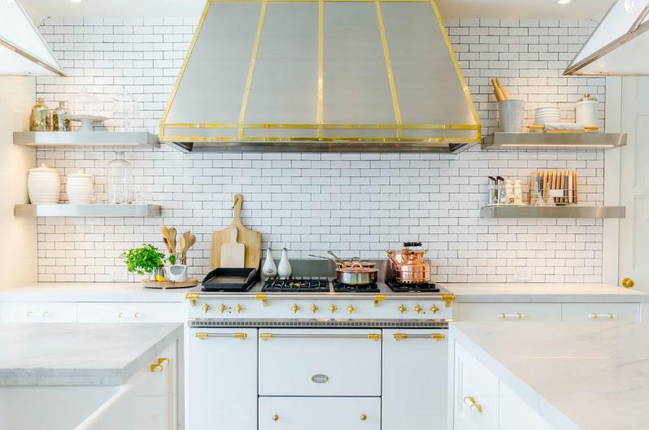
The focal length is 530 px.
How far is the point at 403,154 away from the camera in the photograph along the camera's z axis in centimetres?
384

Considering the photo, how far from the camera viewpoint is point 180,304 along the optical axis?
3.29 metres

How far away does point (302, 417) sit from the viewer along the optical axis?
3.14m

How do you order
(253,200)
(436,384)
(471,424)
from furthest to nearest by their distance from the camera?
1. (253,200)
2. (436,384)
3. (471,424)

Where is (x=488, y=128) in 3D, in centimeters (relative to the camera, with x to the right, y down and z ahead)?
(119, -63, 384)

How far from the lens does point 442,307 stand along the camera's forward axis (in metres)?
3.17

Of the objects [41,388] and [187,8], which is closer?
[41,388]

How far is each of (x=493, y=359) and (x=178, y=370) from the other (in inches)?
48.4

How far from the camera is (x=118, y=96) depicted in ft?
12.5

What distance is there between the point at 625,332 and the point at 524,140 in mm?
1887

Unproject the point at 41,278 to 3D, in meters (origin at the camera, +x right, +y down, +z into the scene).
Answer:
(-2.09, 0.47, 3.87)

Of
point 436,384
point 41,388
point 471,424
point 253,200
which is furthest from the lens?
point 253,200

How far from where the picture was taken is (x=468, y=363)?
72.9 inches

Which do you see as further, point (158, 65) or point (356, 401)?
point (158, 65)

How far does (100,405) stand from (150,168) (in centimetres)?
260

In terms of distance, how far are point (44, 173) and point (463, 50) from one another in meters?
3.12

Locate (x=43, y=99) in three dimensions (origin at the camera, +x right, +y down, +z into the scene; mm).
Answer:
(-2006, -823, 3777)

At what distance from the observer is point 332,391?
3146mm

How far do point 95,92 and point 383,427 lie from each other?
3070 mm

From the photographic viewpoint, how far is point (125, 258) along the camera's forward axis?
371 cm

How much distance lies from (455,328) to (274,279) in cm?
178

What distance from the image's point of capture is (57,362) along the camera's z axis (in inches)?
60.1

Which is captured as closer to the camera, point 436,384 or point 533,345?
point 533,345
